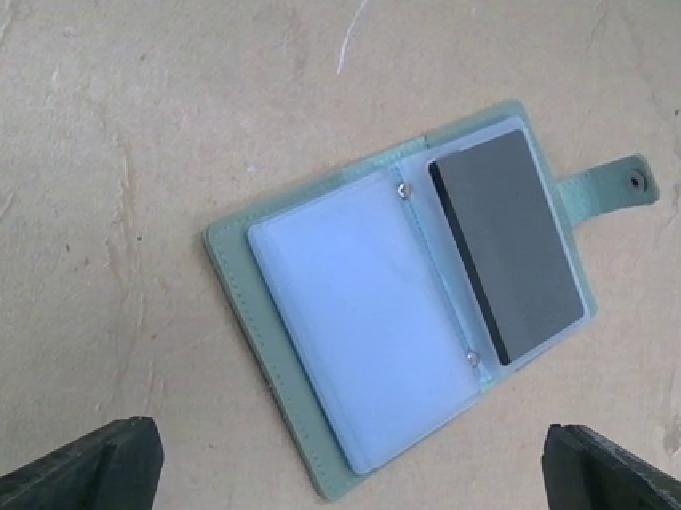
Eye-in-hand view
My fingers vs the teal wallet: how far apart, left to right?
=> The lateral offset of the teal wallet from the gripper fingertips is 14 mm to the right.
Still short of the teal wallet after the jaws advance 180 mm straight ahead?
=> no
